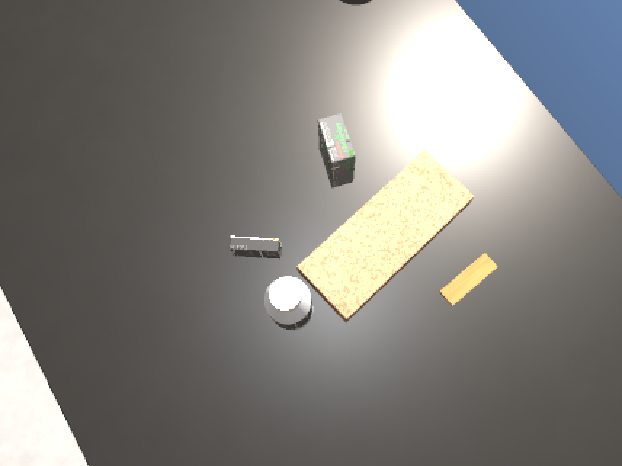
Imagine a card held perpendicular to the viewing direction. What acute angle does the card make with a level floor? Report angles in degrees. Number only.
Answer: 15
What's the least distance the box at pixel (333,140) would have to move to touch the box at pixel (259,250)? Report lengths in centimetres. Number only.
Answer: 8.9
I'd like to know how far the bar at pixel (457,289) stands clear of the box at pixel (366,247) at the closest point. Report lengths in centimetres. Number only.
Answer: 4.6
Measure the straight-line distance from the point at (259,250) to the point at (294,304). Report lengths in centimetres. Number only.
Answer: 10.6
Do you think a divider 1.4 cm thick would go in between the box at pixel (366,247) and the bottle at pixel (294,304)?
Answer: no
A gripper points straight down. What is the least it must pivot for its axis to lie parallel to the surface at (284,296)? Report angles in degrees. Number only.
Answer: 90
